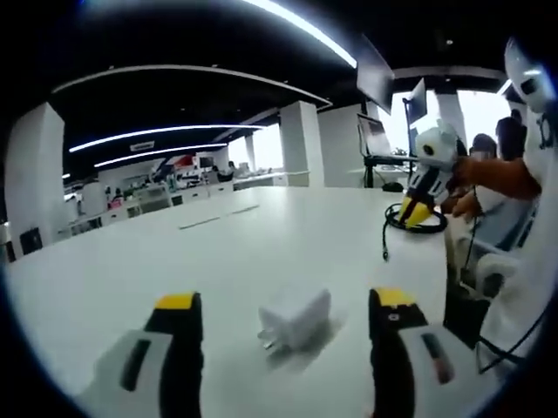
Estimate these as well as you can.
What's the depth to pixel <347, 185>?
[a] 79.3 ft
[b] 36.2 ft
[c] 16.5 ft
c
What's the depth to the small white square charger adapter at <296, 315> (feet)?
0.3 ft
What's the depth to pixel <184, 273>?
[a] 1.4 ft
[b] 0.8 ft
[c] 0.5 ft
b
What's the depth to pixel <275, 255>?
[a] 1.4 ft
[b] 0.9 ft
b
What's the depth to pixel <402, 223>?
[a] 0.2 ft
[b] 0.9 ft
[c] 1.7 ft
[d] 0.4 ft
b
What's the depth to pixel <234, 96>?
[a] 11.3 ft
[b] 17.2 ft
a
